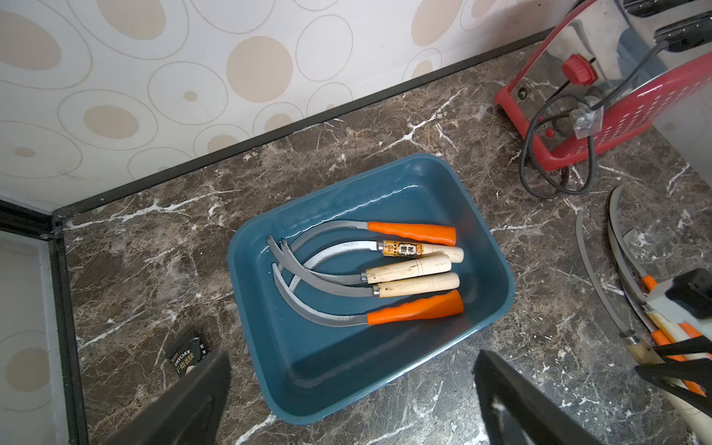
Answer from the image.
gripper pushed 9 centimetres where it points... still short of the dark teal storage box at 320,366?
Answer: Yes.
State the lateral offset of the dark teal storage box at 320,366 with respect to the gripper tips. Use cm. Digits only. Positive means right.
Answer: -4.6
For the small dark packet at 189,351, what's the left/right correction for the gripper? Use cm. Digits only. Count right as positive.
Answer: -22.3
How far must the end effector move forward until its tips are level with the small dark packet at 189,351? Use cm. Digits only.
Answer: 16.6
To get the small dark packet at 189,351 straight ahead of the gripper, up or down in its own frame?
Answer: down
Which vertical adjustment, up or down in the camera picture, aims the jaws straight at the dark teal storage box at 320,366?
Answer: down
